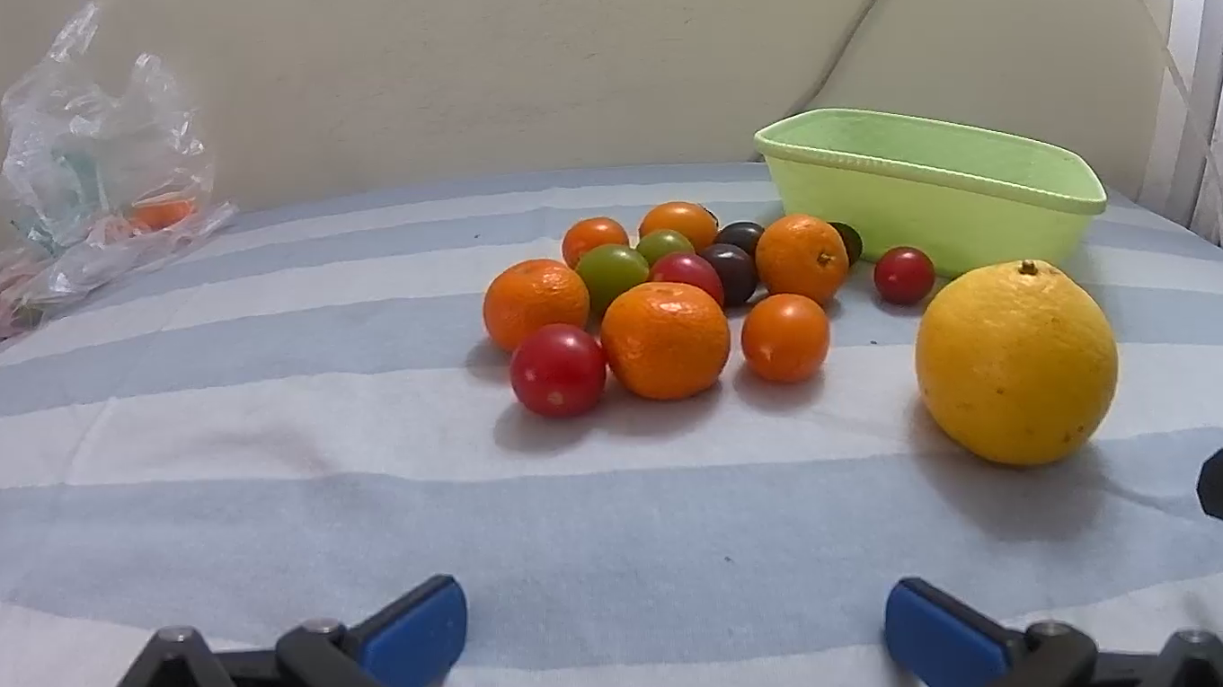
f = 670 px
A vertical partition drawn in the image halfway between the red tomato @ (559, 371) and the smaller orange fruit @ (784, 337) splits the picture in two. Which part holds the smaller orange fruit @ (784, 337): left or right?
right

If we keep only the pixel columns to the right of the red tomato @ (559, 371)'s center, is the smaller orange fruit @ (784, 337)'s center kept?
yes

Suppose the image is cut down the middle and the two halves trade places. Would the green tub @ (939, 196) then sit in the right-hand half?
no

